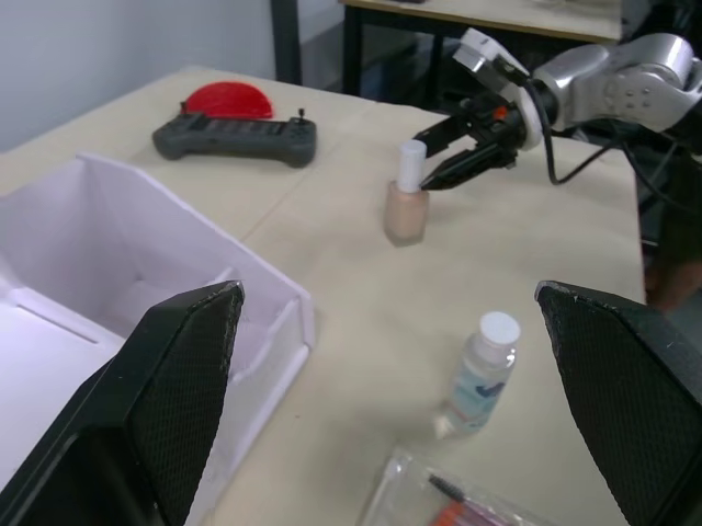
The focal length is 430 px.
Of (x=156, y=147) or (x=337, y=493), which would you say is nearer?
(x=337, y=493)

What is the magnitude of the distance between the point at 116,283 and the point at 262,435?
0.173 m

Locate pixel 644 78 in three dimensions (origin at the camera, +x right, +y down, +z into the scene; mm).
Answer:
(242, -149, 354)

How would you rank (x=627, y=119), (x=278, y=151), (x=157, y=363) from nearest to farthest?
(x=157, y=363)
(x=627, y=119)
(x=278, y=151)

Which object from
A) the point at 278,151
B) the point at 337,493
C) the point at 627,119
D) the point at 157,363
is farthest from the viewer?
the point at 278,151

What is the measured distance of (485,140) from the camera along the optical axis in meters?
0.395

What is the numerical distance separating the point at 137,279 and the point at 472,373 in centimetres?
28.3

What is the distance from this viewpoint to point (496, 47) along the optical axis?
14.39 inches

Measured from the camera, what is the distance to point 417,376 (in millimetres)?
342

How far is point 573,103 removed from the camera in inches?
15.74

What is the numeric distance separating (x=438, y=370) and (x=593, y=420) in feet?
0.904

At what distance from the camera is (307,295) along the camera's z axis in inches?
12.27

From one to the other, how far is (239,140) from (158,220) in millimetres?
262

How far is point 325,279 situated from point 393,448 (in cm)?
17.3

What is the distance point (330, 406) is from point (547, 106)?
323mm

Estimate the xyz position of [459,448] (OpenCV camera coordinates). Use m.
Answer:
(0.074, 0.132, 0.298)

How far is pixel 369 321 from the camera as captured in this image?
0.382 m

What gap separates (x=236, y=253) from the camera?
30.8 centimetres

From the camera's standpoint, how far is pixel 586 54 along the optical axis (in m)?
0.399

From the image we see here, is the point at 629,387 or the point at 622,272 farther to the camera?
the point at 622,272

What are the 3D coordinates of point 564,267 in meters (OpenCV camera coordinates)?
(0.214, 0.009, 0.434)

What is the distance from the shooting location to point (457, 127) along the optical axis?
43.5cm

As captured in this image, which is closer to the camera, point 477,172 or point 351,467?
point 351,467
